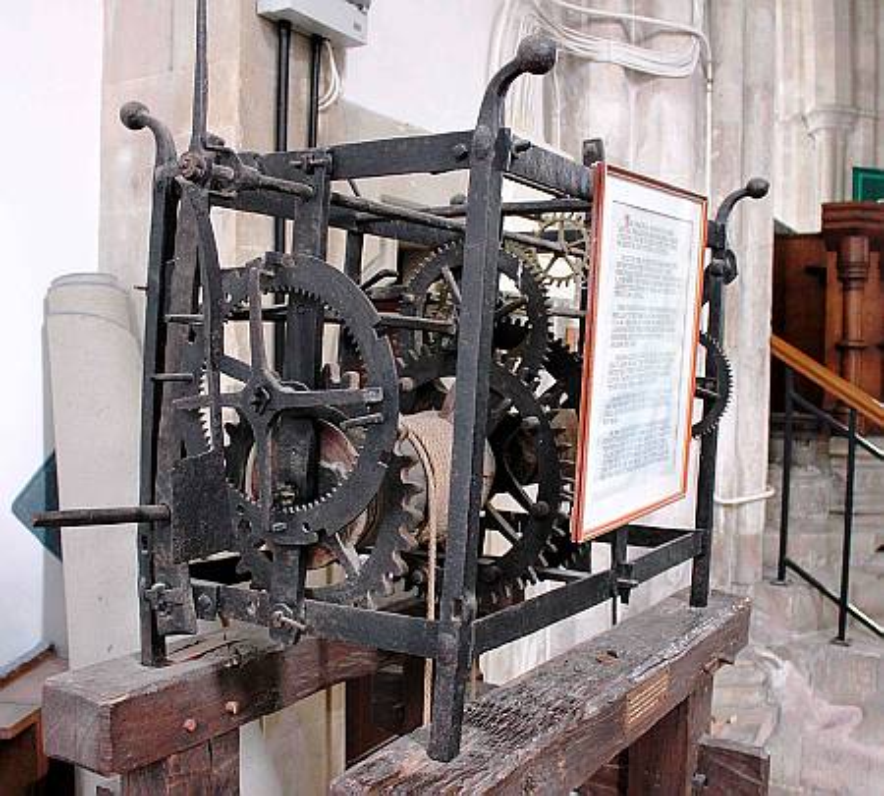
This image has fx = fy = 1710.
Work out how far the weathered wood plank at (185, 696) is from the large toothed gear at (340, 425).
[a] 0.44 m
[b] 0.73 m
a
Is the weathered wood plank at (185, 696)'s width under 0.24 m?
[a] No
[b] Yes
b
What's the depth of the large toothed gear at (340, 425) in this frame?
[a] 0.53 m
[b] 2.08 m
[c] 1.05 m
b
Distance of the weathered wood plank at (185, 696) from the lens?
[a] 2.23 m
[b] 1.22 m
a
